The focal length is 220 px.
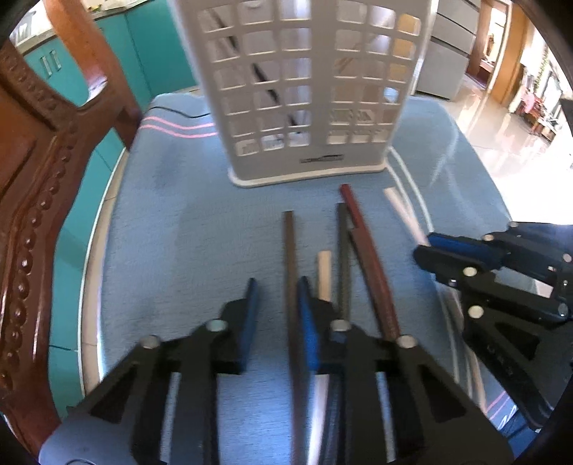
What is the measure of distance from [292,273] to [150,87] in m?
1.570

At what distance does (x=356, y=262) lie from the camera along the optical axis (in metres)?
0.144

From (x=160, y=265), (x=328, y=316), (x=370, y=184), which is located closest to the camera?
(x=328, y=316)

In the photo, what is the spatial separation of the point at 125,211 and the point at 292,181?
0.146 metres

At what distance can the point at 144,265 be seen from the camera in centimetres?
14.2

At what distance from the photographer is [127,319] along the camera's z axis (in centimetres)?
12.1

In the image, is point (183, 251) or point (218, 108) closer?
point (218, 108)

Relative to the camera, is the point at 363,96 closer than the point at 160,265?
Yes

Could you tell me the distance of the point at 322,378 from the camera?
0.343 ft

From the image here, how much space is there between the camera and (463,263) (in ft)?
0.307

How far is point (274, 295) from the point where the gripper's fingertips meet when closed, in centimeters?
0.8

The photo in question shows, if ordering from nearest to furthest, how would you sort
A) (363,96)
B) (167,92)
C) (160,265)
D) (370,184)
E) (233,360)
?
(233,360), (363,96), (160,265), (370,184), (167,92)

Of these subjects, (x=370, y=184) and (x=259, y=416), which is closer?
(x=259, y=416)

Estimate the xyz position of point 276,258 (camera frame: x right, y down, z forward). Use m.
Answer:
(0.000, 0.018, 0.148)

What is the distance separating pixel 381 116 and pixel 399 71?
37 mm

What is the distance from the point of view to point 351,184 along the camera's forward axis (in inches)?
6.81

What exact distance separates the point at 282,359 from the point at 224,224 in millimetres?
103

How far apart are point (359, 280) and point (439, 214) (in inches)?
4.06

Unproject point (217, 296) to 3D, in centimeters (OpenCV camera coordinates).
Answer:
(-3.9, 4.2, 13.5)

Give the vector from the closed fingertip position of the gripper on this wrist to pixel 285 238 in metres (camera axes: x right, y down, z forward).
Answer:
(0.006, -0.031, 0.018)

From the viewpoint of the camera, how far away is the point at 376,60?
83mm

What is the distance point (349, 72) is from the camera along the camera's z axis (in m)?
0.092

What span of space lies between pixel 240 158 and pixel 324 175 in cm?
6.7

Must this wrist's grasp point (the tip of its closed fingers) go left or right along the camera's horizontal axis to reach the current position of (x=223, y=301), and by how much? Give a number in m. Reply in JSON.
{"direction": "left", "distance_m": 0.034}

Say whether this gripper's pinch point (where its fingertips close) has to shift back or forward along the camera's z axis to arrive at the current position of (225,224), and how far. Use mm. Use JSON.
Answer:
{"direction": "forward", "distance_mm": 31}

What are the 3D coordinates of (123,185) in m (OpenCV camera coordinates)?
(-0.142, -0.043, 0.164)

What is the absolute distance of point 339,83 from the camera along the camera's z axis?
0.100 meters
